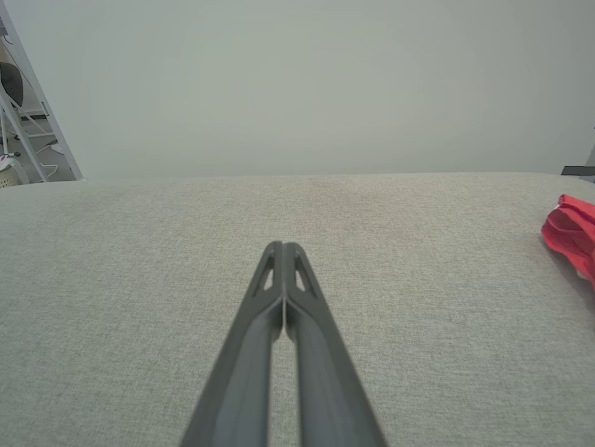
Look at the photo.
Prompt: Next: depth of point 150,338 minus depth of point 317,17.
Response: around -273 millimeters

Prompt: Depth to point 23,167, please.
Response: around 1313 millimeters

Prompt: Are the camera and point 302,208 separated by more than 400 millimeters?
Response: no

